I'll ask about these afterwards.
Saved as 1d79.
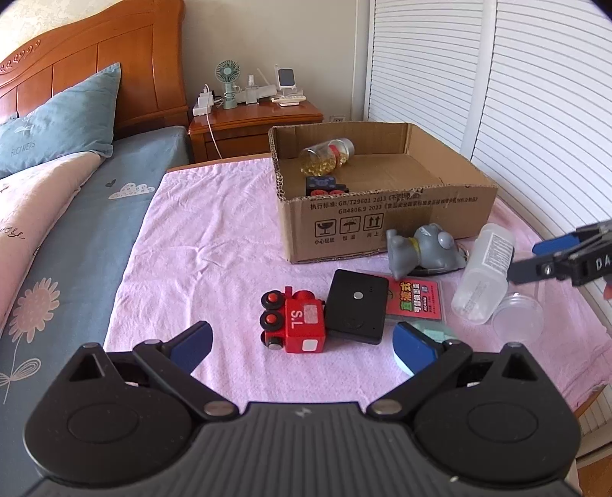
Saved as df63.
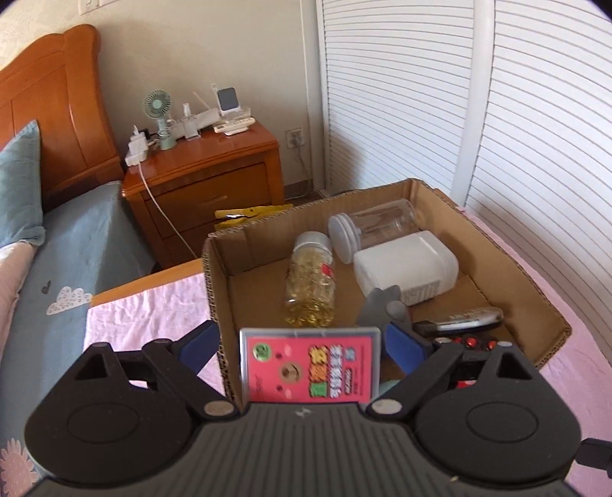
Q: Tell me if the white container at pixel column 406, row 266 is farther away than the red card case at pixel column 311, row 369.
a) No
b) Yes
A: b
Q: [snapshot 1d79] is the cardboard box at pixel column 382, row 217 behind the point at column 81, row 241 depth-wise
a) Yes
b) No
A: b
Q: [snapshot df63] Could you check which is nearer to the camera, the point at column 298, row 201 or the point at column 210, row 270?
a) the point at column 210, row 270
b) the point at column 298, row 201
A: a
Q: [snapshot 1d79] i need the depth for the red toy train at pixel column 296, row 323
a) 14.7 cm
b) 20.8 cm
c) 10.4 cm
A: b
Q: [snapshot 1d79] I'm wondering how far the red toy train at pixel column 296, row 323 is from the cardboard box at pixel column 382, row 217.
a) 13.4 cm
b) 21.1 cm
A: a
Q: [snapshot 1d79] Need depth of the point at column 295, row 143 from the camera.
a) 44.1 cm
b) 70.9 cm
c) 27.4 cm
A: a
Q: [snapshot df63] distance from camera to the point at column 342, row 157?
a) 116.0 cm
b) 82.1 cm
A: a
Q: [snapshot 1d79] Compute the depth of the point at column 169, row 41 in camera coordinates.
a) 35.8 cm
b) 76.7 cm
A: b
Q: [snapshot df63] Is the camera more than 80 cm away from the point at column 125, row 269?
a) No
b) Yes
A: a
